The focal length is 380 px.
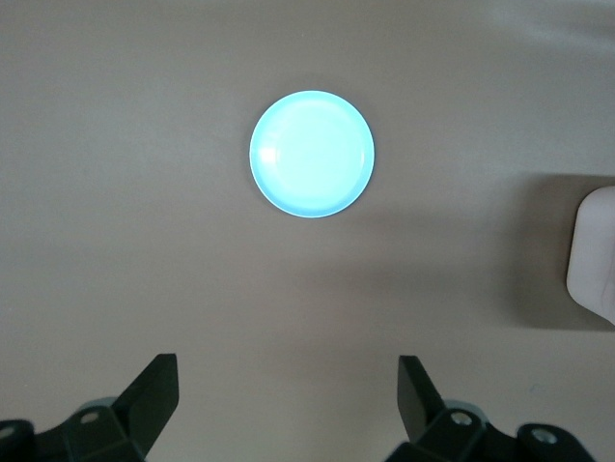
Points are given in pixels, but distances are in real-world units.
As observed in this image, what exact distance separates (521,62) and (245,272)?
532 mm

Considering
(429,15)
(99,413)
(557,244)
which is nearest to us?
(99,413)

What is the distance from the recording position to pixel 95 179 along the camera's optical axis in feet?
1.89

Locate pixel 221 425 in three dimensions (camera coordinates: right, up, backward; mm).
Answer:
(-148, -334, -637)

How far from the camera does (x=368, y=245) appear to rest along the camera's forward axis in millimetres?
597

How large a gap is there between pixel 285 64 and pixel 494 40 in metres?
0.32

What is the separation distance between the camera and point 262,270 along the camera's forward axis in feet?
1.97

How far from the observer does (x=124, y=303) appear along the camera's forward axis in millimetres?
604

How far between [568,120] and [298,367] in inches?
22.90

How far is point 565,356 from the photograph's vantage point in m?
0.63

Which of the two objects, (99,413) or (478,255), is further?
(478,255)

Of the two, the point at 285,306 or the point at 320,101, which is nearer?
the point at 320,101

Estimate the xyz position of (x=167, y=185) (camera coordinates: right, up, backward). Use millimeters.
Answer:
(-216, 71, -578)

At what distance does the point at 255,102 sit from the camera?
0.56 m

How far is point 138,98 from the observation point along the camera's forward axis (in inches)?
22.03

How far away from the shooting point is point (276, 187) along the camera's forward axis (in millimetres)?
574

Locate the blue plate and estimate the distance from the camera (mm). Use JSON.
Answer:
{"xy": [312, 153], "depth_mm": 569}

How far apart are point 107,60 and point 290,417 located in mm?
634
